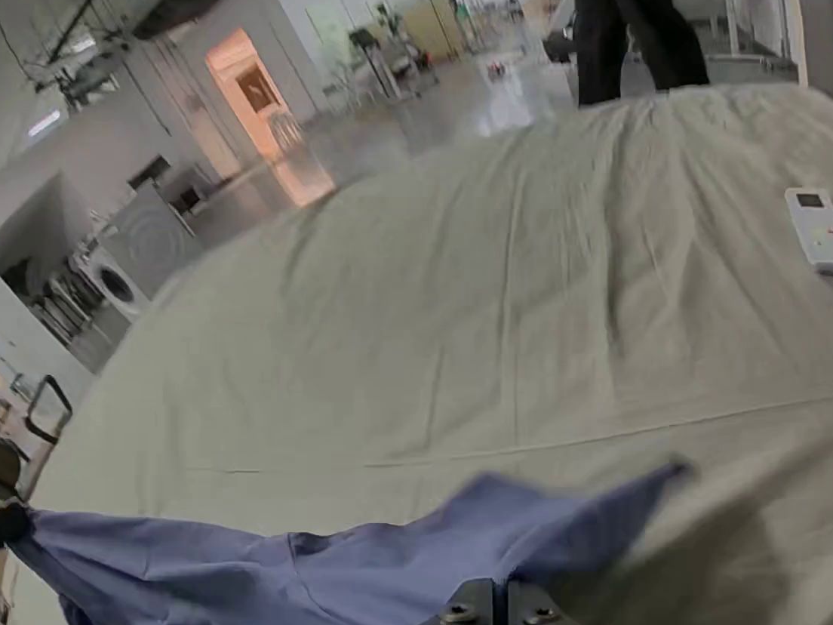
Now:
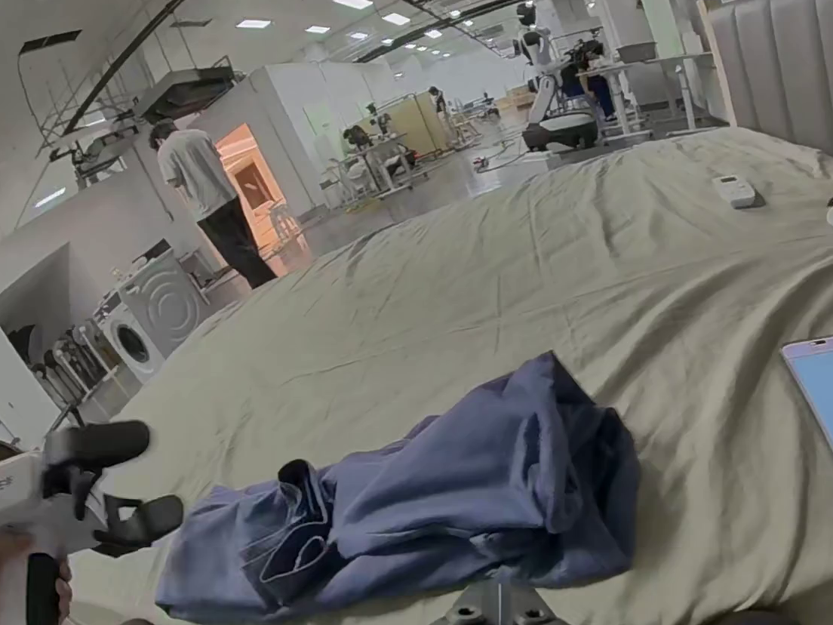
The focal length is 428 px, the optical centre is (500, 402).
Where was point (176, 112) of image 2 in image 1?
[169, 25]
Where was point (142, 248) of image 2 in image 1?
[136, 169]
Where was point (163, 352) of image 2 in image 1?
[145, 293]
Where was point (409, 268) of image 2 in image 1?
[349, 280]
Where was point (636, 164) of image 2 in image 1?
[672, 128]
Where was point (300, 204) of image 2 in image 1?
[303, 110]
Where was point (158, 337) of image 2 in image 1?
[140, 276]
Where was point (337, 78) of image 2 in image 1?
out of view
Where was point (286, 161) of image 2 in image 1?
[287, 66]
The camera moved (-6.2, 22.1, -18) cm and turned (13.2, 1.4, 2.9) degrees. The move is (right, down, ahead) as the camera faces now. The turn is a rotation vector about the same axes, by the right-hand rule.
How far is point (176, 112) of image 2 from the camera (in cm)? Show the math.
Same point in image 1: (169, 25)
Lens distortion: too large to triangulate
Depth ≈ 454.3 cm
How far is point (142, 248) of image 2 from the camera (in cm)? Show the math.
Same point in image 1: (136, 169)
Lens distortion: too large to triangulate
Depth ≈ 543.4 cm
